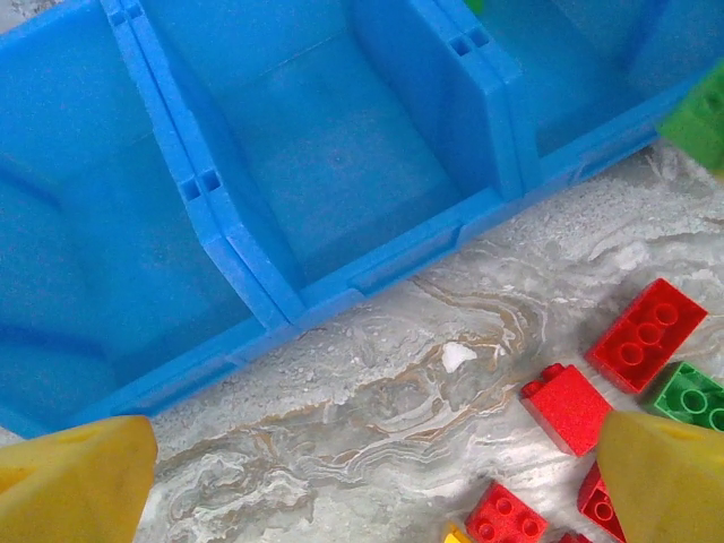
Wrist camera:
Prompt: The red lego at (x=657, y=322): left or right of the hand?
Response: right

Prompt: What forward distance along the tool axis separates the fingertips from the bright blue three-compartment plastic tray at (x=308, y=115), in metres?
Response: roughly 0.304m

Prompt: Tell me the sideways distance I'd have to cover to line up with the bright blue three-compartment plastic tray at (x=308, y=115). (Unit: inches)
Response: left by 2.1in

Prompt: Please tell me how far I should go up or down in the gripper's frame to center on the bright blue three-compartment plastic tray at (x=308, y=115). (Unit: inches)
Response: up by 1.3in

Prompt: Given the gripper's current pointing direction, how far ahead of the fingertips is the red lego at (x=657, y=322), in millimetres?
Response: roughly 152mm

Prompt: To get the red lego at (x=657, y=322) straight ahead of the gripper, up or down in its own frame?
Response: down

